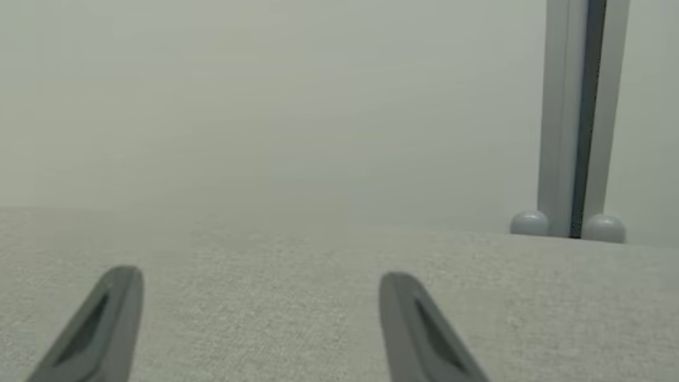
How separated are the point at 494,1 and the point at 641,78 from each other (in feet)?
0.48

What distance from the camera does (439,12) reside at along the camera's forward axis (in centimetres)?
61.5

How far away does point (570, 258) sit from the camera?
35.6 cm

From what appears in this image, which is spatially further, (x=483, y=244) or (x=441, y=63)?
(x=441, y=63)

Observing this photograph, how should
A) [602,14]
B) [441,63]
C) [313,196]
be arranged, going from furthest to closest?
[313,196], [441,63], [602,14]

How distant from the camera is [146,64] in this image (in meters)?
0.76

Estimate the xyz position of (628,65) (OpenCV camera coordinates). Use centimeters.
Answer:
(25.5, -11.0, 57.7)

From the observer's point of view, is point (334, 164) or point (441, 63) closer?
point (441, 63)

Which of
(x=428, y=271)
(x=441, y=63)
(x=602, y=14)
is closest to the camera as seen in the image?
(x=428, y=271)

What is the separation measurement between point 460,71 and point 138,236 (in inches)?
14.37

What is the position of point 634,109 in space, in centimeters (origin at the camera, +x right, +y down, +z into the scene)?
(26.8, -7.3, 59.0)

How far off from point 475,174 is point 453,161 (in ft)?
0.09

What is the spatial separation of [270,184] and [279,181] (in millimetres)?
14

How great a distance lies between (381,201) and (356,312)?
41.1cm

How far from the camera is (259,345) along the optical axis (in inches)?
11.30

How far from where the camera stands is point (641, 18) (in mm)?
560

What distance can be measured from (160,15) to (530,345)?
2.000 ft

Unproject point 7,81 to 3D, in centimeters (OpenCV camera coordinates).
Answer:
(-49.7, -16.7, 86.0)

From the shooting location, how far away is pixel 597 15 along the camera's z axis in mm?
582

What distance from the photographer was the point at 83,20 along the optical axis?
0.77 m

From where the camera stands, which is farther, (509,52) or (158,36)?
(158,36)

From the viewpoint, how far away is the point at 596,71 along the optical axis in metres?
0.60

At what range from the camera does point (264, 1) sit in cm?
67.1
